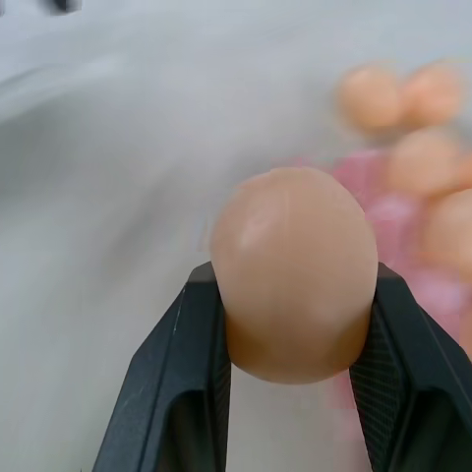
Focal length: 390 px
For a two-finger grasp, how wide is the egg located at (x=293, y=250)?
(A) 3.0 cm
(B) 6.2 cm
(A)
